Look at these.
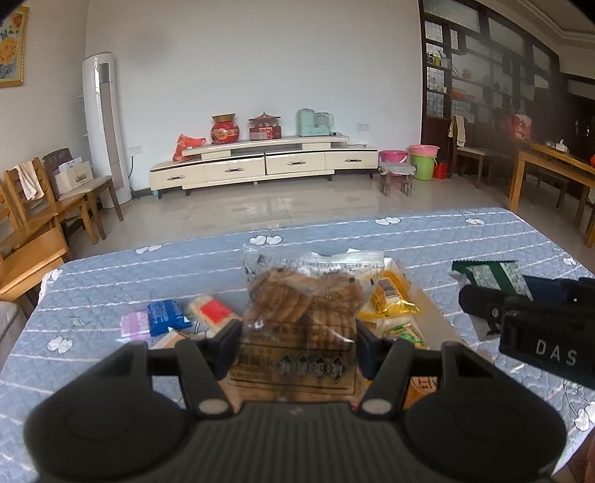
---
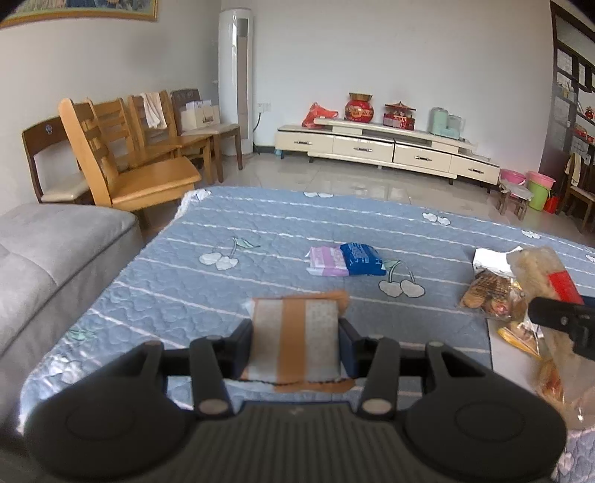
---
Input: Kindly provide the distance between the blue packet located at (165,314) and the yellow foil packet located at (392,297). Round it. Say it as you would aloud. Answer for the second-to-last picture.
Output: Twenty-nine centimetres
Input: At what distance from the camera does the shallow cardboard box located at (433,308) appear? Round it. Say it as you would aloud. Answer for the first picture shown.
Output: Thirty-one centimetres
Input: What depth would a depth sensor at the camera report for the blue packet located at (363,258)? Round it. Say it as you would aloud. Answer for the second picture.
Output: Thirty-seven centimetres
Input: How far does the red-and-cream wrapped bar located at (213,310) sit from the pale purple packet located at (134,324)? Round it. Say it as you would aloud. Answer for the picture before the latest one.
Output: Twelve centimetres
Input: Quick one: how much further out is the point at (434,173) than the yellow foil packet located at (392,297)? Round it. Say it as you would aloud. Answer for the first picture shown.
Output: Two hundred thirty centimetres
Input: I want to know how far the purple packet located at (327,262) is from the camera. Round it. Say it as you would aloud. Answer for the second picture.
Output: Thirty-seven centimetres
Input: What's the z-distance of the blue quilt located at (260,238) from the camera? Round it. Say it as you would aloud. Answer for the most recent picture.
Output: Forty-five centimetres
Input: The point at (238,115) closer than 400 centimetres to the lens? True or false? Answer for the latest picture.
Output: True
